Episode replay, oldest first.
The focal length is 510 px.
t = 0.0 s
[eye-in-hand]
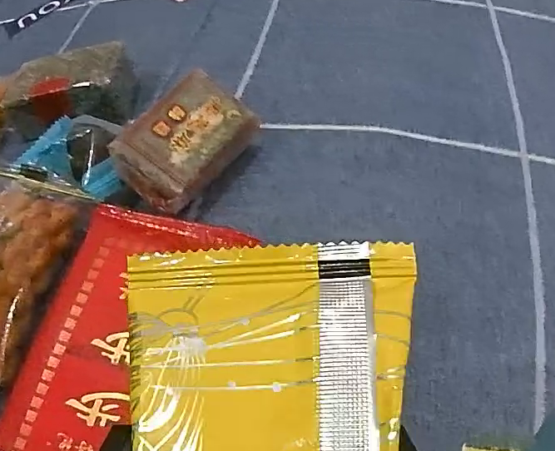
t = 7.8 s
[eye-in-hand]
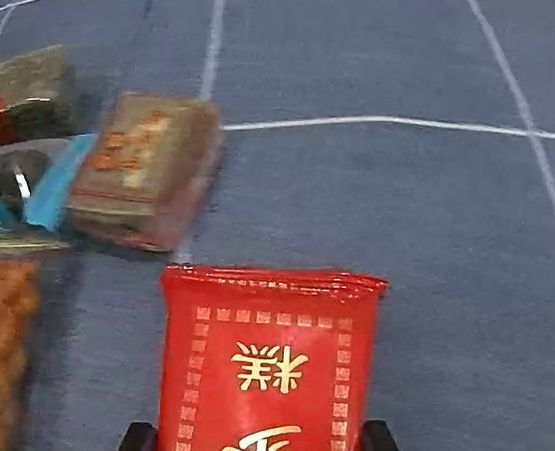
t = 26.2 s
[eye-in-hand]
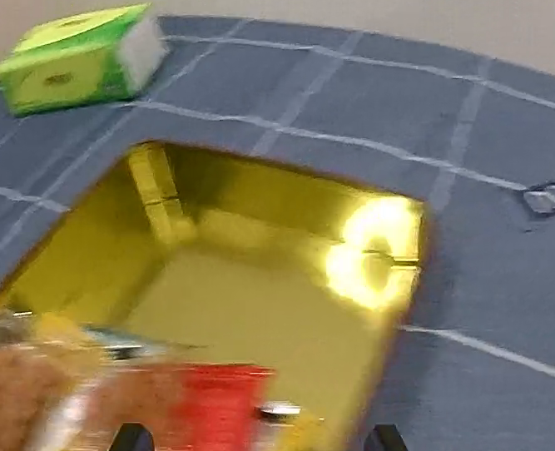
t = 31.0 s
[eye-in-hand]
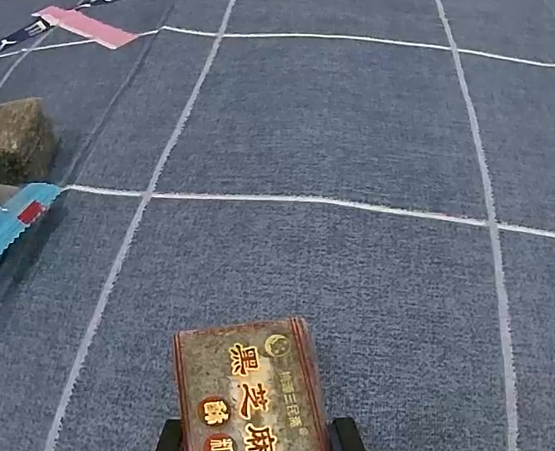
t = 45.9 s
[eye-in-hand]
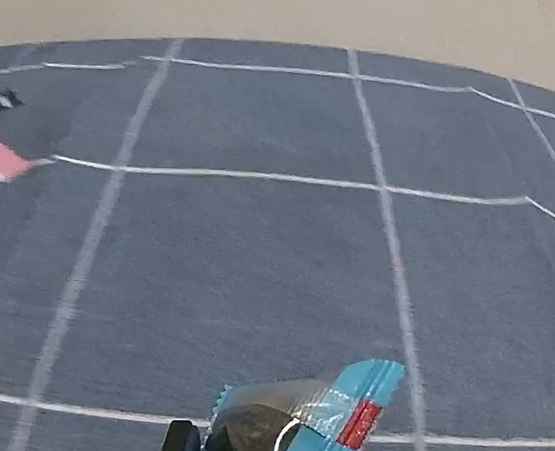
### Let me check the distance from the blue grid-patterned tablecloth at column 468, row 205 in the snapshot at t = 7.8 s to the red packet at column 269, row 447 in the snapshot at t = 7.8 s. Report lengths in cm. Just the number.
10

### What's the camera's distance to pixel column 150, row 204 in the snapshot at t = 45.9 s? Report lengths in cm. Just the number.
22

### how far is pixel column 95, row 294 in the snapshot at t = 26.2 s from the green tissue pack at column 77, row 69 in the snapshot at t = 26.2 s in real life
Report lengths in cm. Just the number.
23

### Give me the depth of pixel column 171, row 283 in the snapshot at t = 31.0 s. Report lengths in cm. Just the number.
16

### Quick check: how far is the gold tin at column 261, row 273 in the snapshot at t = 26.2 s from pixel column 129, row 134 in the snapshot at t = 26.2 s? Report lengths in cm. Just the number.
18

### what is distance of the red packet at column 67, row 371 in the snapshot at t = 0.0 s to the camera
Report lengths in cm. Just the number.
14

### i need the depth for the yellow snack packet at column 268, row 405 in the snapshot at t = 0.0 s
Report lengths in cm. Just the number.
10

